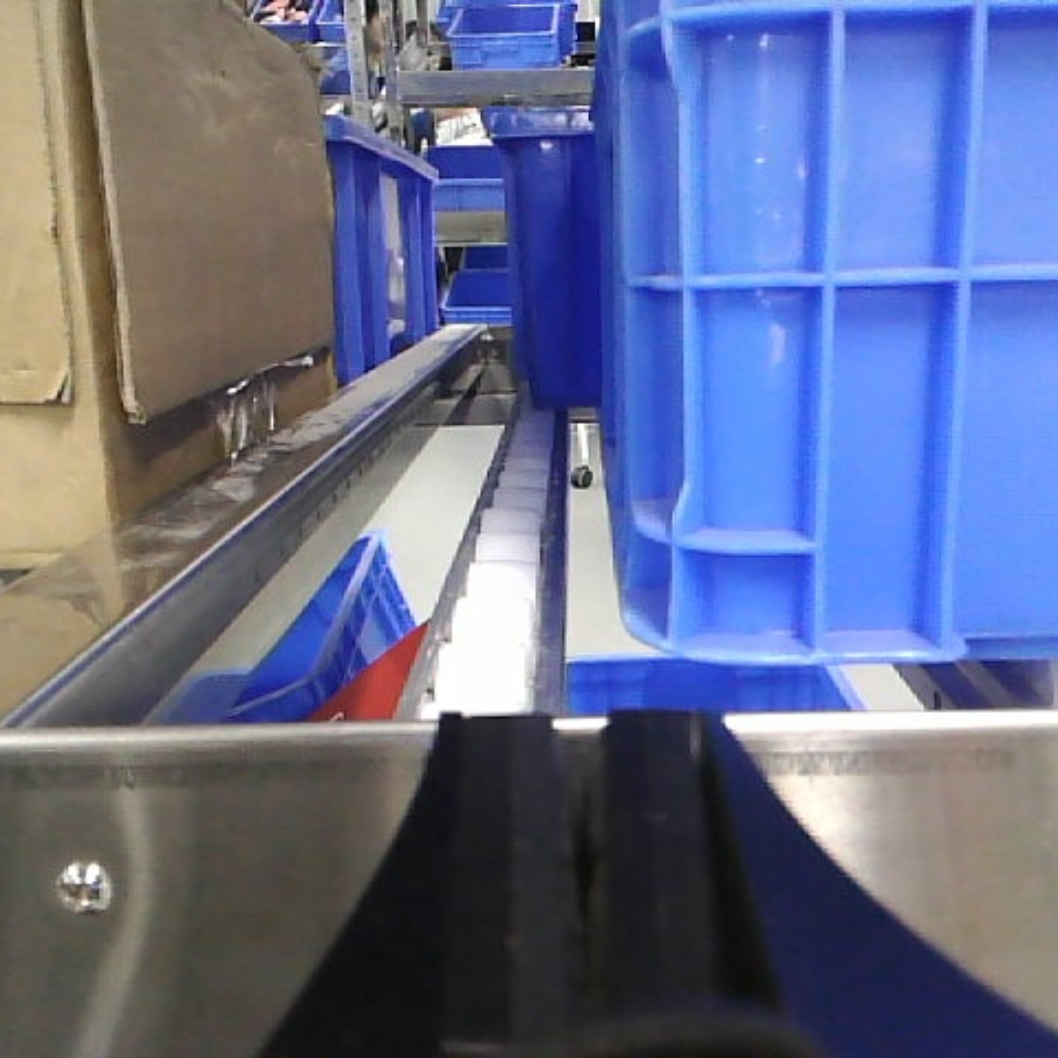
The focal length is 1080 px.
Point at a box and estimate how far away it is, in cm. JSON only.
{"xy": [104, 232], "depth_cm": 33.5}
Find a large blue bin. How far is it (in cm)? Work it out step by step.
Position in the image: (545, 144)
Edges: (538, 111), (573, 407)
Apparent size = sqrt((573 - 538)^2 + (407 - 111)^2) = 298 px
True size: about 17.0 cm
Distance = focal length * true size / apparent size = 1080 * 17.0 / 298 = 61.6 cm
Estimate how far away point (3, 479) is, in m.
0.337
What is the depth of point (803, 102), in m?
0.220
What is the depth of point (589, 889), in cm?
8.6
